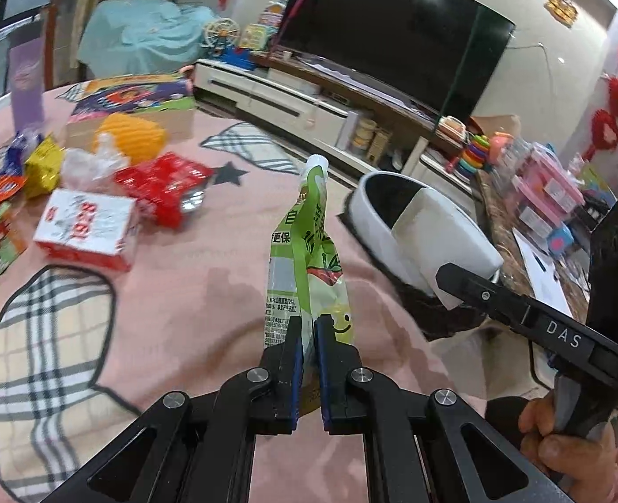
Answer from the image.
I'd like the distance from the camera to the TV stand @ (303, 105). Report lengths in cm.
126.9 cm
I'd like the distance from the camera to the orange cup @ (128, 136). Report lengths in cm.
20.6 cm
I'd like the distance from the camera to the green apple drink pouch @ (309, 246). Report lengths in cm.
13.1 cm
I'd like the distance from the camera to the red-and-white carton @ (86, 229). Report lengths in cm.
14.7 cm
